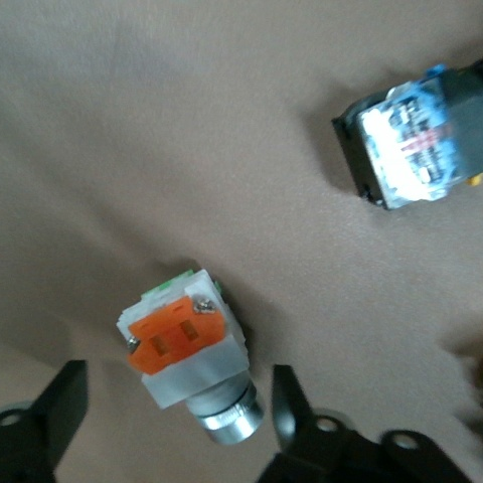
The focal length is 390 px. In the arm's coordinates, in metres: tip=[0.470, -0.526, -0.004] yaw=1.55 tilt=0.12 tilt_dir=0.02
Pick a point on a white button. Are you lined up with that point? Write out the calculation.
White button: at (186, 366)
Spot straight below the gripper: (180, 390)
Error right in the picture ≈ 0.004 m
Error up in the picture ≈ 0.028 m
Picture right, in the arm's axes = (cos(yaw), sin(yaw)) = (cos(1.55), sin(1.55)) = (0.021, 1.000)
Picture up, in the arm's axes = (-sin(yaw), cos(yaw)) = (-1.000, 0.021)
Move = error right × picture right + error up × picture up = 0.004 × (0.021, 1.000) + 0.028 × (-1.000, 0.021) = (-0.028, 0.005) m
Goal = tip + move = (0.470, -0.526) + (-0.028, 0.005) = (0.442, -0.521) m
Distance to move = √((-0.028)² + 0.005²) = 0.028 m
Lined up (within 0.02 m)? 0.028 ≥ 0.02, so no
